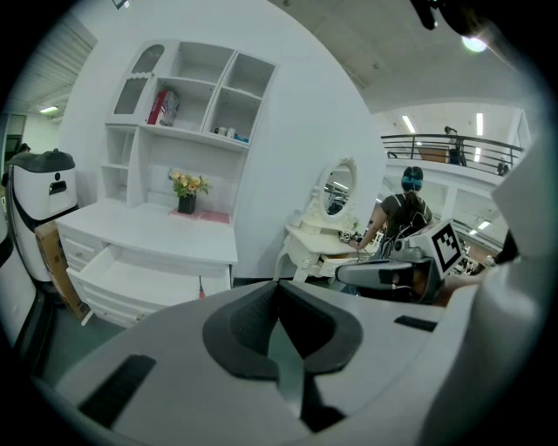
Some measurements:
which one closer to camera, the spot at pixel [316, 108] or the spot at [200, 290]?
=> The spot at [200, 290]
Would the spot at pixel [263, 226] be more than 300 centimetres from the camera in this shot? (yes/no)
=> No
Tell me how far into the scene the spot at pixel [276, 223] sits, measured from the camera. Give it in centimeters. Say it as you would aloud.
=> One hundred twenty-five centimetres
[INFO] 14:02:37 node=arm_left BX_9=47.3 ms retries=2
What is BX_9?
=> BX_9 is 47.3 ms.
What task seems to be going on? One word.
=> Tidying
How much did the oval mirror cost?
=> I can't tell the mirror's price from a photo.
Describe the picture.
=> A fisheye view past a dark gripper shows a white desk with shelves and an open drawer, a vase of flowers, a white vanity with an oval mirror, and a person working nearby.
